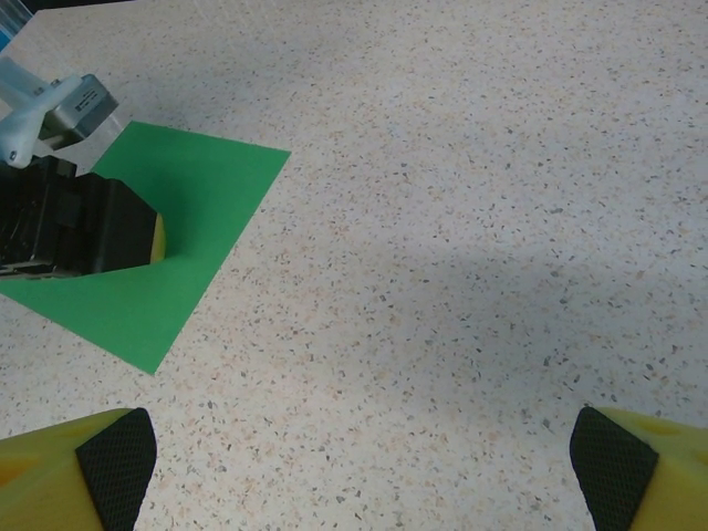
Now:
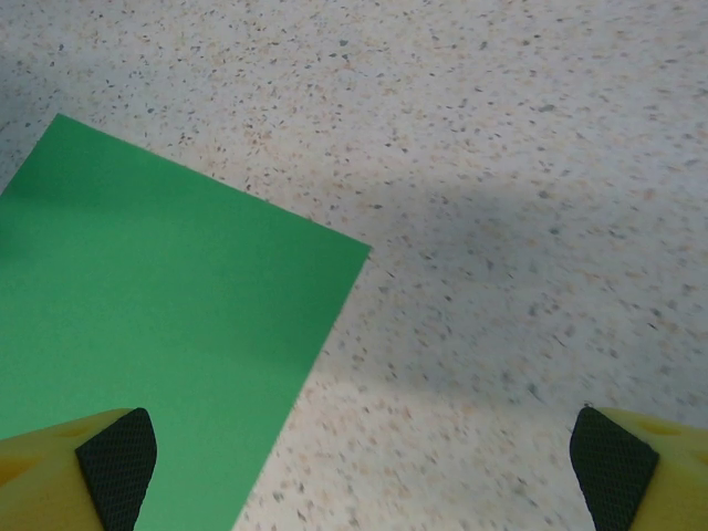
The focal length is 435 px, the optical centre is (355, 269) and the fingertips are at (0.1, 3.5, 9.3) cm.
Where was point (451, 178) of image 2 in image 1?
[482, 261]
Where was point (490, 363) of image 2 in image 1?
[512, 401]
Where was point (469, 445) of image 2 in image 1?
[494, 466]
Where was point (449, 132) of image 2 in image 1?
[481, 227]
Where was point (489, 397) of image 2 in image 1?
[510, 429]
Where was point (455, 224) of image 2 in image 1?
[485, 295]
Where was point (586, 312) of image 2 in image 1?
[591, 364]
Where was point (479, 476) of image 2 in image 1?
[502, 492]
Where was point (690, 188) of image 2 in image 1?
[674, 271]
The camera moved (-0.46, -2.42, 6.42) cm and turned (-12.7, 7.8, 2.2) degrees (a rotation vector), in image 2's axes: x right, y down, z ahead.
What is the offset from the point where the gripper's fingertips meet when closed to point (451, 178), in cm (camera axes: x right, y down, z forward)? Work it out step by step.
In image 1: (482, 261)
Lens distortion: small
Without the rotation = (482, 261) rotated by (12.7, -7.8, -2.2) degrees = (420, 160)
Parallax in x = 420 - 451 = -31 px
Pixels from centre = 420 - 355 = 65 px
Depth = (focal length · move right - pixels from centre · move ahead) / parallax = (435 · (-0.46) - 65 · 6.42) / (-31) = (-200.1 - 417.3) / (-31) = -617.4 / (-31) = 19.9 cm
Right of the camera = (x - centre x) · depth / focal length = (451 - 355) · 19.9 / 435 = 4.4 cm
Down from the camera = (y - centre y) · depth / focal length = (178 - 269) · 19.9 / 435 = -4.2 cm
From the fingertips = (right, down, depth) - fingertips = (4.4, -4.2, 19.9) - (0.1, 3.5, 9.3) = (4.3, -7.7, 10.6) cm
Between the fingers? no
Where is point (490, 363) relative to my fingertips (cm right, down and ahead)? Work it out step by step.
In image 1: (512, 401)
Lens distortion: small
Without the rotation = (512, 401) rotated by (12.7, -7.8, -2.2) degrees = (446, 293)
Parallax in y = 293 - 363 = -70 px
Pixels from centre = 293 - 269 = 24 px
Depth = (focal length · move down - pixels from centre · move ahead) / parallax = (435 · (-2.42) - 24 · 6.42) / (-70) = (-1052.7 - 154.08) / (-70) = -1206.78 / (-70) = 17.2 cm
Right of the camera = (x - centre x) · depth / focal length = (490 - 355) · 17.2 / 435 = 5.3 cm
Down from the camera = (y - centre y) · depth / focal length = (363 - 269) · 17.2 / 435 = 3.7 cm
From the fingertips = (right, down, depth) - fingertips = (5.3, 3.7, 17.2) - (0.1, 3.5, 9.3) = (5.2, 0.2, 7.9) cm
Between the fingers? no
